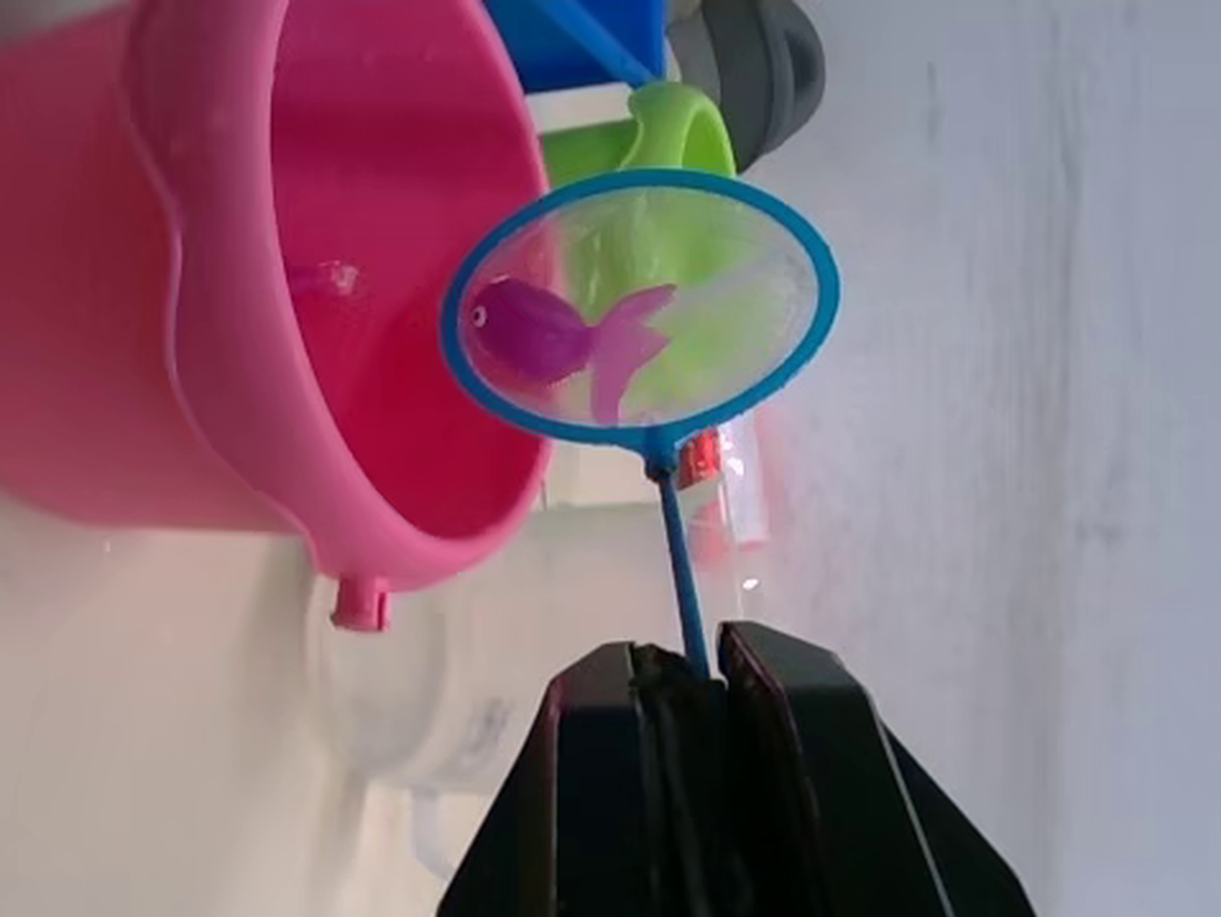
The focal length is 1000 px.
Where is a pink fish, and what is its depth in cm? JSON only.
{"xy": [527, 325], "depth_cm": 17.3}
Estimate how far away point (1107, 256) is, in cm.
62.0
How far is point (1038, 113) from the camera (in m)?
0.622
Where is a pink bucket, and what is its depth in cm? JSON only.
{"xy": [174, 407], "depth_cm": 14.5}
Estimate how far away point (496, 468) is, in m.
0.209
